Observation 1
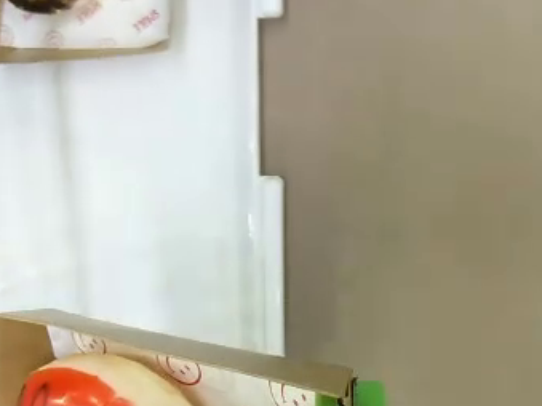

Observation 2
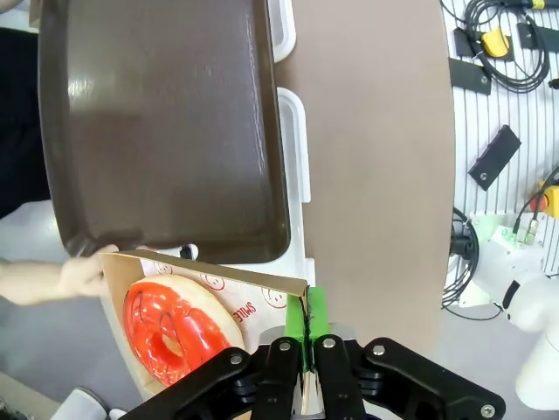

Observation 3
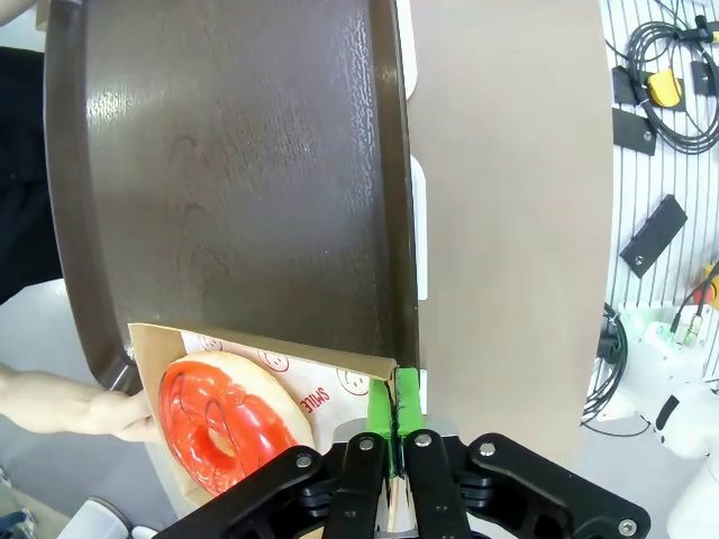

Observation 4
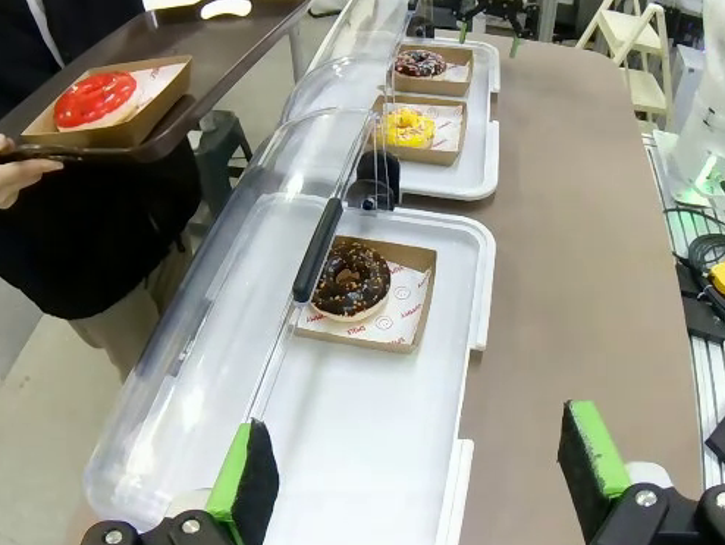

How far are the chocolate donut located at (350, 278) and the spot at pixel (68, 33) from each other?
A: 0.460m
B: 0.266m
A

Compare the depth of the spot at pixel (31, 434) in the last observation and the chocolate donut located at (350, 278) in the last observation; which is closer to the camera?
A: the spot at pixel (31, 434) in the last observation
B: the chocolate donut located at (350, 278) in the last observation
B

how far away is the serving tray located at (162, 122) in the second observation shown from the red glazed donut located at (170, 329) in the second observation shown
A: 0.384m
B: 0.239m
B

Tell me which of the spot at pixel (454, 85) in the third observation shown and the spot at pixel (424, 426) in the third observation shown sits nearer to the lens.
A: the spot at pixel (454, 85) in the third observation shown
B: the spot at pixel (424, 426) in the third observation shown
B

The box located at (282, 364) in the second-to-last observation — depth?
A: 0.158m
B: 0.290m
A

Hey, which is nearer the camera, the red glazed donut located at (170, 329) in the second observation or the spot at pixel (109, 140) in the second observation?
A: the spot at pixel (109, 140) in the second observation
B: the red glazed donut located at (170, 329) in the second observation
B

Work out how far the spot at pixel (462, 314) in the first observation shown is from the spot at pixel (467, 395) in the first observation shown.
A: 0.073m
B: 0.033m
A

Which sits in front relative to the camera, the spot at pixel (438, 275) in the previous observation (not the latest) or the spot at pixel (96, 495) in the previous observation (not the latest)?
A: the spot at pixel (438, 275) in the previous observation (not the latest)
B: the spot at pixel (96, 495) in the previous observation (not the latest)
A

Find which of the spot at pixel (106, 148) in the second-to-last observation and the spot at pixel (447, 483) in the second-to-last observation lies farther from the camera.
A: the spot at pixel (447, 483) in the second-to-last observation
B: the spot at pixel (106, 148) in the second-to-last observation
B

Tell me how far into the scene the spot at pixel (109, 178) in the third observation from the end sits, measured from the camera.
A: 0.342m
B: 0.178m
A

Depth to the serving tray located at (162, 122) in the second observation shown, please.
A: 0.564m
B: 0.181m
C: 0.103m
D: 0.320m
D

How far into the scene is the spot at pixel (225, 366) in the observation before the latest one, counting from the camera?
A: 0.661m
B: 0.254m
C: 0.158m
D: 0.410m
C

